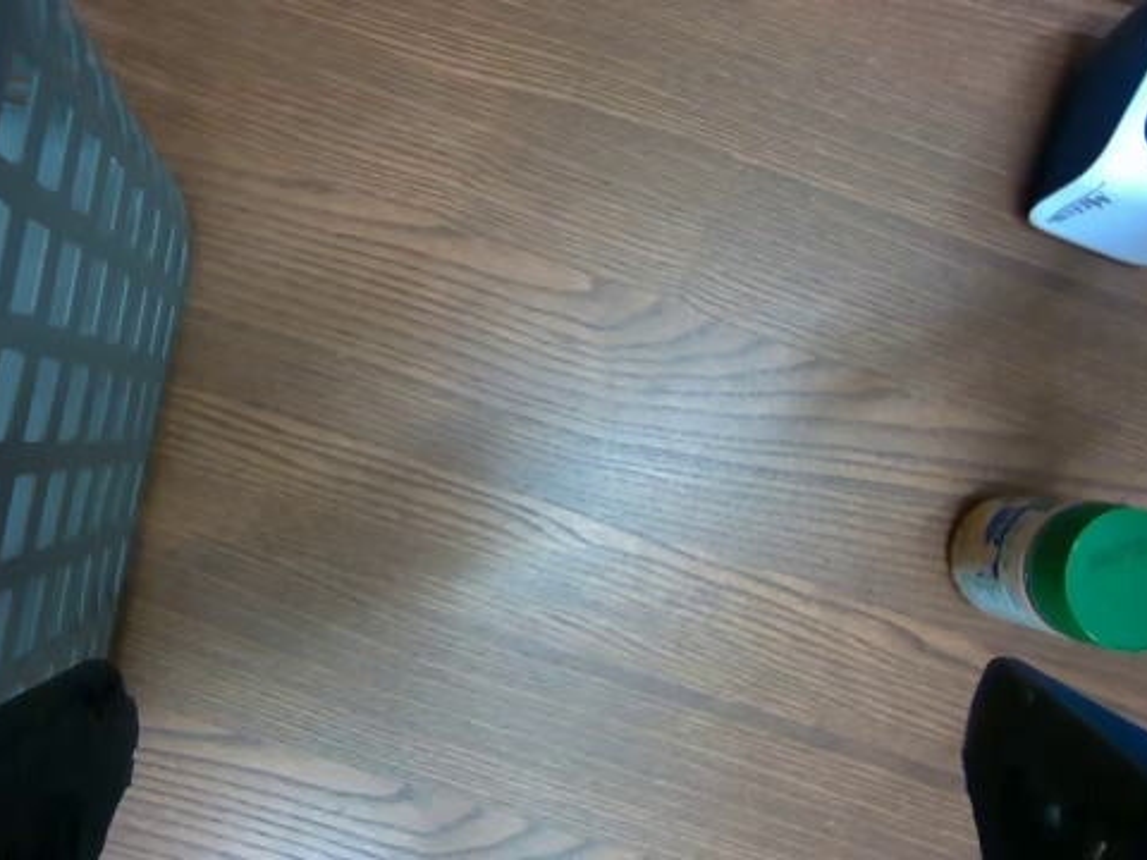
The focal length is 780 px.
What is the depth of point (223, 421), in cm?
39.8
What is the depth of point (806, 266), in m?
0.424
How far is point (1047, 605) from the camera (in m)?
0.353
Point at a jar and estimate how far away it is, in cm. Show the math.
Pixel: (1078, 569)
Edges: (1064, 636), (1087, 502)
Apparent span = sqrt((1087 - 1064)^2 + (636 - 502)^2) = 136 px
Real span: about 6.3 cm
Distance from the camera = focal length * real span / apparent span = 780 * 6.3 / 136 = 36.1 cm
